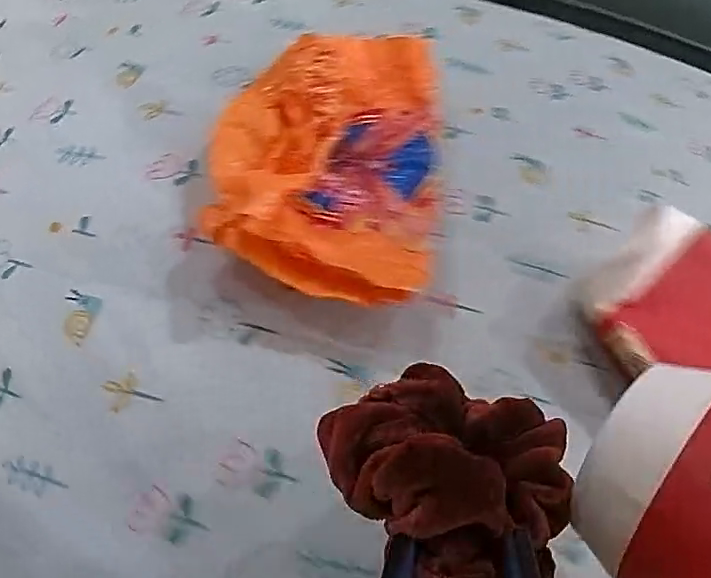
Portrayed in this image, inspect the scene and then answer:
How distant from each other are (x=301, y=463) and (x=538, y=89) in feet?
0.763

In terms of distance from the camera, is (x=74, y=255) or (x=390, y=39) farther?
(x=390, y=39)

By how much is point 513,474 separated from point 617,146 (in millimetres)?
226

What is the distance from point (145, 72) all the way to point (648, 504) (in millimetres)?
277

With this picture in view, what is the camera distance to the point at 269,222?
20.1 cm

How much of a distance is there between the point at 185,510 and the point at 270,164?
124mm

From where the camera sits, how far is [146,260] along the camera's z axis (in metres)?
0.215

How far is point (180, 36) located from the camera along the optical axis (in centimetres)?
29.6

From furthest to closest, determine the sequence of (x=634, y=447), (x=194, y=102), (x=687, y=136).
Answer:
(x=687, y=136)
(x=194, y=102)
(x=634, y=447)

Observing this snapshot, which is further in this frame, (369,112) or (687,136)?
(687,136)

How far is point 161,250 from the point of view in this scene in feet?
0.714

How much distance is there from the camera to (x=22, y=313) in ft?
0.645

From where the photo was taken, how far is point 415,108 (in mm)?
263

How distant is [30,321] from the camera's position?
0.641 feet

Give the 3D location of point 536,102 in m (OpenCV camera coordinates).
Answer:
(0.089, -0.099, 0.299)

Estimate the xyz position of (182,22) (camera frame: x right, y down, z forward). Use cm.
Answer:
(-9.7, -14.6, 30.5)

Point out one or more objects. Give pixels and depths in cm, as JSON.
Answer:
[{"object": "flattened red-and-white cup", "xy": [697, 302], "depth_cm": 19.2}, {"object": "crumpled orange plastic bag", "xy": [327, 172], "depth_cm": 23.6}, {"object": "dark red velvet scrunchie", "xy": [447, 462], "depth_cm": 11.5}]

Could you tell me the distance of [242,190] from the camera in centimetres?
20.3
